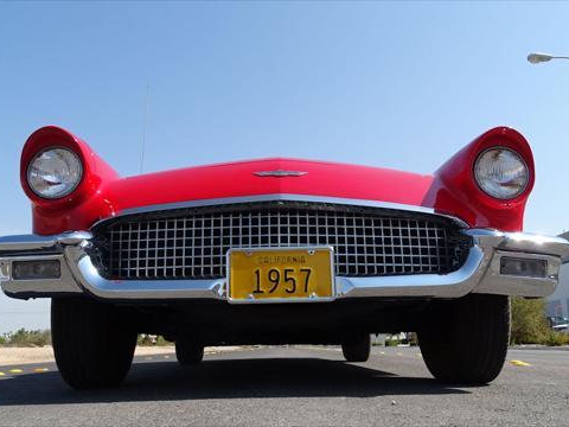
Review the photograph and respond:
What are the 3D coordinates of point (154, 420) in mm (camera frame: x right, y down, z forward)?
(-419, 668, 1856)

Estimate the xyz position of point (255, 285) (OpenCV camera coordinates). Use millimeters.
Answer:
(-125, 309, 2488)

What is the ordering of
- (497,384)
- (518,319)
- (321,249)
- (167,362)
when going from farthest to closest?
(518,319) > (167,362) > (497,384) > (321,249)

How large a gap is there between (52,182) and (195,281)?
930 millimetres

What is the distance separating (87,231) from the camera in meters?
2.65

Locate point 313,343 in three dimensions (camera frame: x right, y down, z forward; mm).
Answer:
(201, 901, 4018)

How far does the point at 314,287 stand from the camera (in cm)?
249

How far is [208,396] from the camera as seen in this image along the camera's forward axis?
2.44 meters

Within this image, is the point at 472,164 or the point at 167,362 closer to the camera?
the point at 472,164

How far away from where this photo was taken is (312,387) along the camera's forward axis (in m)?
2.80

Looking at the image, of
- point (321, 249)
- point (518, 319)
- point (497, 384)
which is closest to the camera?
point (321, 249)

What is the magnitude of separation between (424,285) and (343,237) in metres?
0.42

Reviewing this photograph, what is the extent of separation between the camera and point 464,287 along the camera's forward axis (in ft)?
8.39

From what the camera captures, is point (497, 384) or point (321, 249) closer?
point (321, 249)

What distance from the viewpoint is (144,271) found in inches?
105

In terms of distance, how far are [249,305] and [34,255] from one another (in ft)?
3.33

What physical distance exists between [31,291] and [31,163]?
25.1 inches

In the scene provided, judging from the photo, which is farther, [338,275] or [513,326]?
[513,326]

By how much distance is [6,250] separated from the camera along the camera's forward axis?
2.67 m

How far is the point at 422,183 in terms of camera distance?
295 centimetres

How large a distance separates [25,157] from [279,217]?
128 cm

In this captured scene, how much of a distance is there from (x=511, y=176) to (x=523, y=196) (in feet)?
0.39

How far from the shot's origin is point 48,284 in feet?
8.46
